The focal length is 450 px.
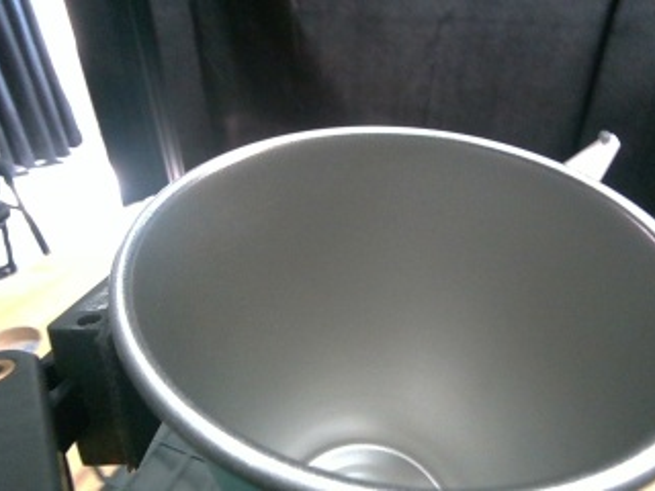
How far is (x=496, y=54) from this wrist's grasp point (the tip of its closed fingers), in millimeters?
1103

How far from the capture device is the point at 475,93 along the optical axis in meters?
1.078

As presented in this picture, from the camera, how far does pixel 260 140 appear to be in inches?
56.19

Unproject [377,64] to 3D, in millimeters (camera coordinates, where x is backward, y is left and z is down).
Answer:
(-1138, -130, -466)

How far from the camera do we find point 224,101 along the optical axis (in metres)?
1.418

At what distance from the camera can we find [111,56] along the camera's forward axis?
47.96 inches

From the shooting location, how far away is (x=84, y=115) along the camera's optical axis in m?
2.180

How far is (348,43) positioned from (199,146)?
0.608 meters

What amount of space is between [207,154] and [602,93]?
1153mm

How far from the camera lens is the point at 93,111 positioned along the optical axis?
4.238ft

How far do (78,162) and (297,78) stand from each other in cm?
143.7

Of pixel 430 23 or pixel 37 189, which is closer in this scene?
pixel 430 23

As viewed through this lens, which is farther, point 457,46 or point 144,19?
point 144,19

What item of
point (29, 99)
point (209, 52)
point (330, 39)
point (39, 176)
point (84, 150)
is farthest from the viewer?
point (84, 150)

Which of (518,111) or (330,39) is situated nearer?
(518,111)

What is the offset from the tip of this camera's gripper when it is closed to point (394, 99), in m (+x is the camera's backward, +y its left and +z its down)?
(-1.041, -0.161, -0.389)

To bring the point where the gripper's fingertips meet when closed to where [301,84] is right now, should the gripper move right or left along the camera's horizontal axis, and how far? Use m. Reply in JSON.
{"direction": "left", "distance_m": 0.084}

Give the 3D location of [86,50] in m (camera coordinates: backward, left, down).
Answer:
(-1.208, 0.646, -0.526)

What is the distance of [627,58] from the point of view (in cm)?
94.3

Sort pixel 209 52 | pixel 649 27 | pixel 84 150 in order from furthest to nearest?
1. pixel 84 150
2. pixel 209 52
3. pixel 649 27

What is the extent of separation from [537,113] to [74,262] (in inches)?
40.13

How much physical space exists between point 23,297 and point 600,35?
1146 mm

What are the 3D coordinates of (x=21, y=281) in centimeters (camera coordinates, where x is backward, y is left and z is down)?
(-43.6, 29.5, 3.5)

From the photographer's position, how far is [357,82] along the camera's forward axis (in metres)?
1.178

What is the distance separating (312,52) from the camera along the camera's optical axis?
3.923 ft

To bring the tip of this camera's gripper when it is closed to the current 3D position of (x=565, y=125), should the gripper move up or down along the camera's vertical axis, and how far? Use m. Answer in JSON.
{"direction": "up", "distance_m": 0.293}

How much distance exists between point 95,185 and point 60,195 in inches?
5.65
